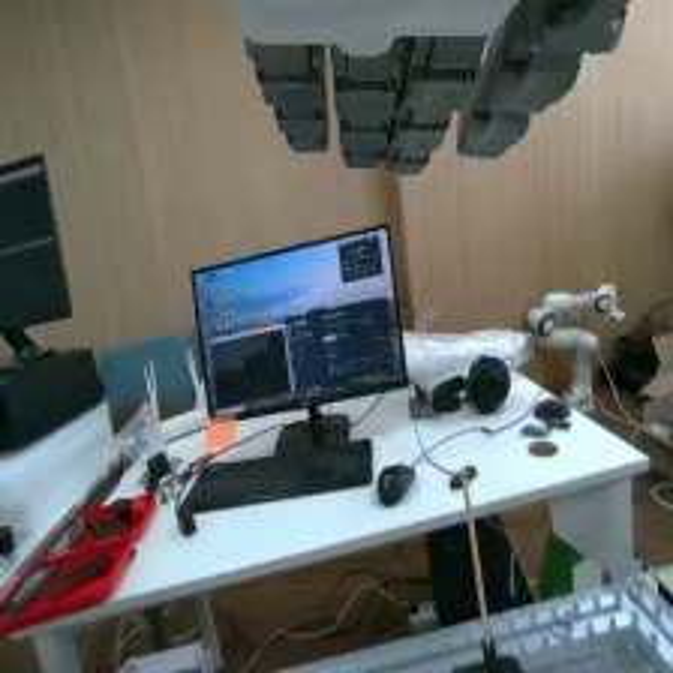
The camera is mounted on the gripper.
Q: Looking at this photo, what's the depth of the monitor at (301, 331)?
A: around 106.9 centimeters
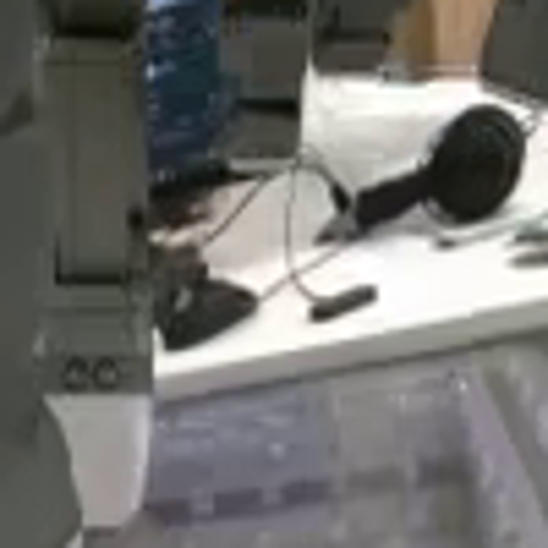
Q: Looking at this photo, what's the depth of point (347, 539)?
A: around 22.7 centimeters
